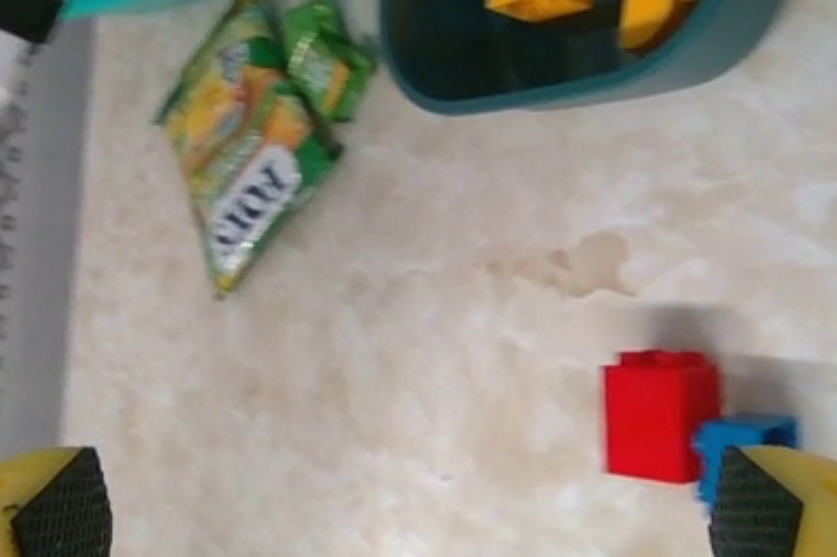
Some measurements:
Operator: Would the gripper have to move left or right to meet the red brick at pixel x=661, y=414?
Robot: Right.
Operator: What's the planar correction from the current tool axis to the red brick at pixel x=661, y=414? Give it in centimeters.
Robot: 8.7 cm to the right; 13.5 cm down.
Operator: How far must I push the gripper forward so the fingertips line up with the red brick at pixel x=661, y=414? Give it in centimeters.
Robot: Approximately 16.1 cm.
